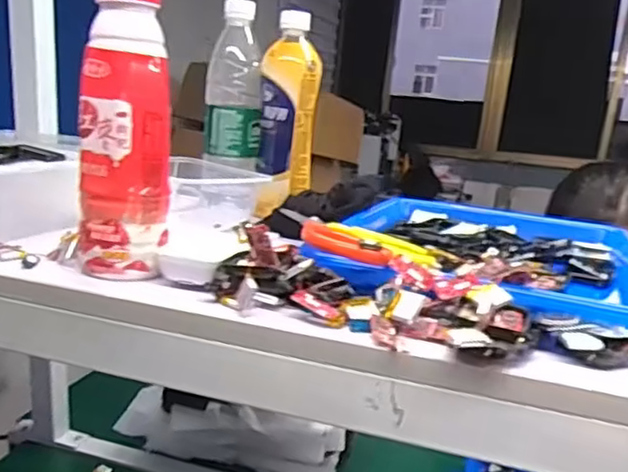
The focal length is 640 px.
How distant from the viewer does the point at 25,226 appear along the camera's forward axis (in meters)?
0.52

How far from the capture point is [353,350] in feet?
1.22

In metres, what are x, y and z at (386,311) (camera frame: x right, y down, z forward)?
(0.045, 0.047, 0.396)

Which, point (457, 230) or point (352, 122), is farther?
point (352, 122)

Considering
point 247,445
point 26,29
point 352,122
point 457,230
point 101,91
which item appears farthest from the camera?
point 352,122

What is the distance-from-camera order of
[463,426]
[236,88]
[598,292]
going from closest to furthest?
[463,426] < [598,292] < [236,88]

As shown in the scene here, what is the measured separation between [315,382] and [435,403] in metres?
0.07

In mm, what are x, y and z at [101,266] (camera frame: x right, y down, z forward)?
(-146, 21, 430)

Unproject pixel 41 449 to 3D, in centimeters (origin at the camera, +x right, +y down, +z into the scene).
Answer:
(-40.6, 31.8, 91.7)

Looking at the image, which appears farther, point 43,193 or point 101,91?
point 43,193

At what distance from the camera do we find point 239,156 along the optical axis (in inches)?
27.93

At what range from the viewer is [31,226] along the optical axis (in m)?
0.52

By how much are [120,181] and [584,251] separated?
0.45 meters

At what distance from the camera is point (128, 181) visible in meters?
0.42

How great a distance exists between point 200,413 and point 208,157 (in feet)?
1.23

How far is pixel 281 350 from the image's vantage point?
39.0 cm

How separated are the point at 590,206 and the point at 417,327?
0.70 meters

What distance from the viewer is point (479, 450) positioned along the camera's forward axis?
1.186 feet

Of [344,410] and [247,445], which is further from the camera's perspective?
[247,445]

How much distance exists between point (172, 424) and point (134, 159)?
54.5 centimetres

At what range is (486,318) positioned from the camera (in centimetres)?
36.2

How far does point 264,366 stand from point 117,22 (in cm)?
23.9

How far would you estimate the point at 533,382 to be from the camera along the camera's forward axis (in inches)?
13.85
